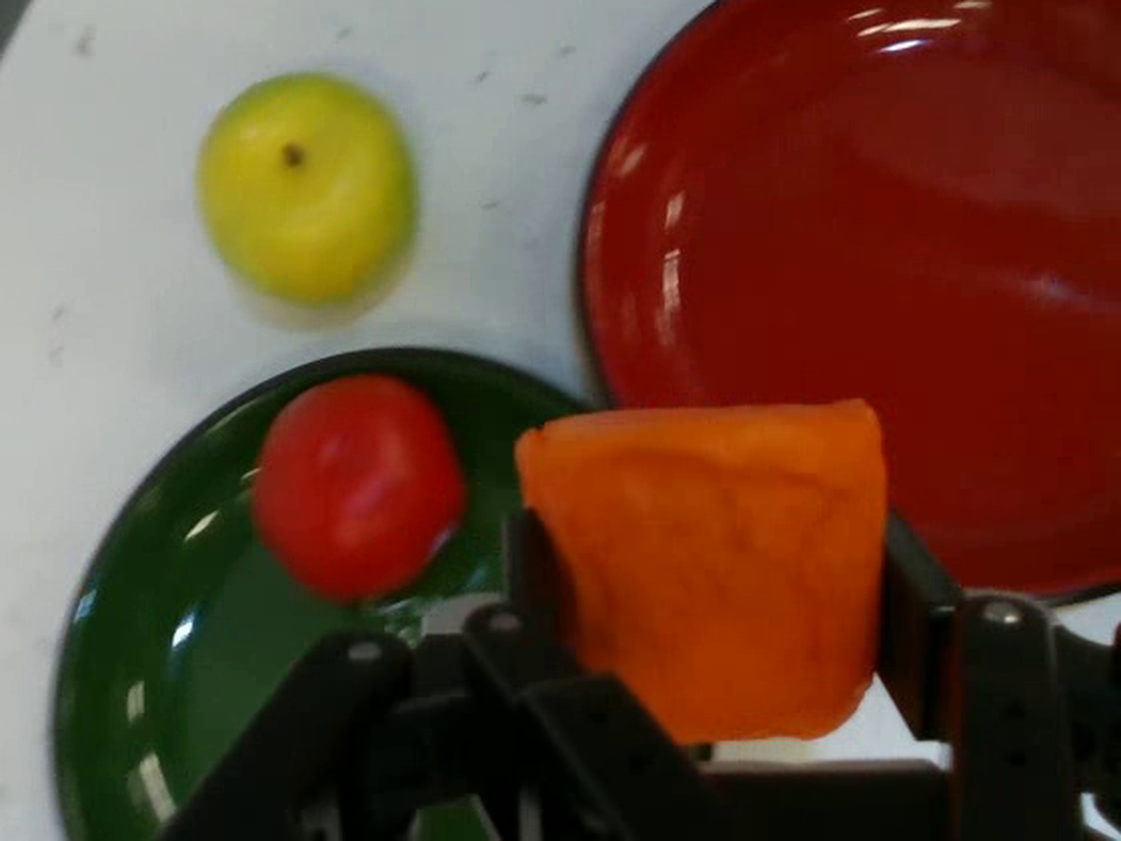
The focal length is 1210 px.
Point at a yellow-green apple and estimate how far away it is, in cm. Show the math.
Position in the image: (305, 185)
Edges: (306, 73), (306, 305)
Size in pixels = 305 − 73 = 232 px
Physical size ≈ 8.4 cm
Distance from the camera = focal length × physical size / size in pixels = 1210 × 8.4 / 232 = 43.8 cm
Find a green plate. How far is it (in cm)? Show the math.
Position in the image: (163, 683)
Edges: (53, 719), (531, 376)
Size in pixels = √((531 − 53)² + (719 − 376)²) = 588 px
Physical size ≈ 20.0 cm
Distance from the camera = focal length × physical size / size in pixels = 1210 × 20.0 / 588 = 41.2 cm
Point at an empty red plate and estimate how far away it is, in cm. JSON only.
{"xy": [881, 223], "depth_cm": 43.3}
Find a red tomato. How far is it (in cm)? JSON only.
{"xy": [359, 485], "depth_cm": 38.3}
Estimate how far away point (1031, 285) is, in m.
0.413
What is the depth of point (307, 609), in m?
0.432
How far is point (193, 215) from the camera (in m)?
0.508
